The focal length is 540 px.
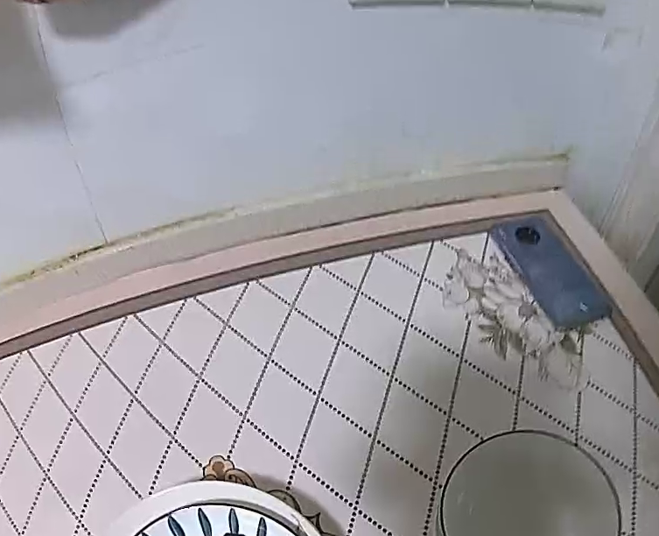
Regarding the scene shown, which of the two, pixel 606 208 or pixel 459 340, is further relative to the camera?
pixel 606 208

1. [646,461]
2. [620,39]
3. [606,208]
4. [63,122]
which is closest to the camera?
[646,461]

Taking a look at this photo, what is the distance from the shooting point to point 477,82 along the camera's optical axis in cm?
52.1

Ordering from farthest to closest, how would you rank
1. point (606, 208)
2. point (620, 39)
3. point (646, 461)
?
1. point (606, 208)
2. point (620, 39)
3. point (646, 461)

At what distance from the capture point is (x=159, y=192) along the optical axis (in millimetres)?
524

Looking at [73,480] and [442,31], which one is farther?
[442,31]

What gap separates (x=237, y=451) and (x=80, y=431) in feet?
0.521

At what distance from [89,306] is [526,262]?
0.471m

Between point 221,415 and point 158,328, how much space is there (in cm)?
12.4

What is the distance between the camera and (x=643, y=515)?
0.346 meters

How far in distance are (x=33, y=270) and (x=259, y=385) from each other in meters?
0.299

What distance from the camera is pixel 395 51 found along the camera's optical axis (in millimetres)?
478

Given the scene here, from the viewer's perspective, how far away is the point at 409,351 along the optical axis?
477 mm

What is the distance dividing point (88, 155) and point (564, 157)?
21.13 inches

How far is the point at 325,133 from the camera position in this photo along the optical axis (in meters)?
0.529

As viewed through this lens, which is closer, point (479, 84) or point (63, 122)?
point (63, 122)

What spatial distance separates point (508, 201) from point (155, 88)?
41.8 cm

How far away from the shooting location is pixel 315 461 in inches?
16.05

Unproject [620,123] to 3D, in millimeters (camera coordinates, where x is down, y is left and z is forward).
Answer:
(-199, -347, 587)

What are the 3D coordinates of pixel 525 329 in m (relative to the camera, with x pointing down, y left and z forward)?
(0.057, -0.187, 0.485)

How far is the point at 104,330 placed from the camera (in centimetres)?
52.0

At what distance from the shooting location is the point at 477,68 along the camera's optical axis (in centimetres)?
50.9

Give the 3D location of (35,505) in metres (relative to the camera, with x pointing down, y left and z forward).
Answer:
(0.185, 0.276, 0.394)
